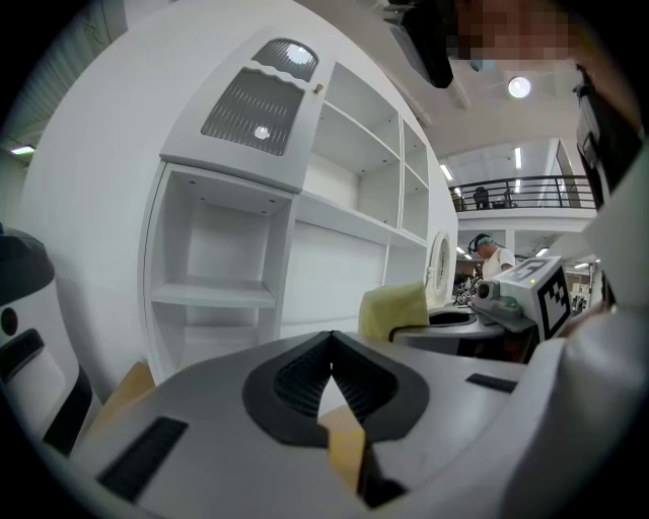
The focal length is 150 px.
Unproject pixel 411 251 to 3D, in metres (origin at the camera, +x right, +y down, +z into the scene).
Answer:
(0.464, -0.035, 0.778)

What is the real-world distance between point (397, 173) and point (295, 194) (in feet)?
1.545

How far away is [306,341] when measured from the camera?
0.093 meters

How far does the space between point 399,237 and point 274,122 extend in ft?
1.934

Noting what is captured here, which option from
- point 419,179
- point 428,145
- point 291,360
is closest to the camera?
point 291,360

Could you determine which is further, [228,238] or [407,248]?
[407,248]

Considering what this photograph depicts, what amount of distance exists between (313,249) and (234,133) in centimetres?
48.7

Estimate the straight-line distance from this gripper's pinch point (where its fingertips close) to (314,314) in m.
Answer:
0.596

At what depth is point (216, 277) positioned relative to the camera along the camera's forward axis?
0.448m

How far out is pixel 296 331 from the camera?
0.605 metres

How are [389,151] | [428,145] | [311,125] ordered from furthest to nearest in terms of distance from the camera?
[428,145] > [389,151] > [311,125]

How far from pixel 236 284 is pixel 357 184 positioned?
69.1 cm

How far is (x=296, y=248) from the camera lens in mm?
601

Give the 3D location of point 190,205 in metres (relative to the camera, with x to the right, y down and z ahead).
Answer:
(-0.384, -0.149, 0.333)

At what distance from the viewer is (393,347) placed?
0.076 meters

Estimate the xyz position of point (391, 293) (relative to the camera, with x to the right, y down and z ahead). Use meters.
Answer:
(0.060, 0.033, 0.133)

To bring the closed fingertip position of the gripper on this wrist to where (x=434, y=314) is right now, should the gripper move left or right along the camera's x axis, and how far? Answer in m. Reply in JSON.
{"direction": "right", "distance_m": 0.117}

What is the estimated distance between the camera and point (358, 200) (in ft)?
2.365

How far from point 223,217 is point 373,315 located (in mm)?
531

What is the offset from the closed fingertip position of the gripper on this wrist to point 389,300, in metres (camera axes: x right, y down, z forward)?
(0.049, -0.015, 0.019)

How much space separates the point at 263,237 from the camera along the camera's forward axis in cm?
52.4

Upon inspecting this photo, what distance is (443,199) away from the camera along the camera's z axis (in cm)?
151.4

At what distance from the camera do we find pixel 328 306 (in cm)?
70.4

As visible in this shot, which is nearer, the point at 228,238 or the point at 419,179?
the point at 228,238

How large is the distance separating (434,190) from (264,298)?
1813 mm

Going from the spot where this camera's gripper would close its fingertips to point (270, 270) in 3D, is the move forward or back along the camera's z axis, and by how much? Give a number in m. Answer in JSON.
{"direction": "forward", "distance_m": 0.294}

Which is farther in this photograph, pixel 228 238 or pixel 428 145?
pixel 428 145
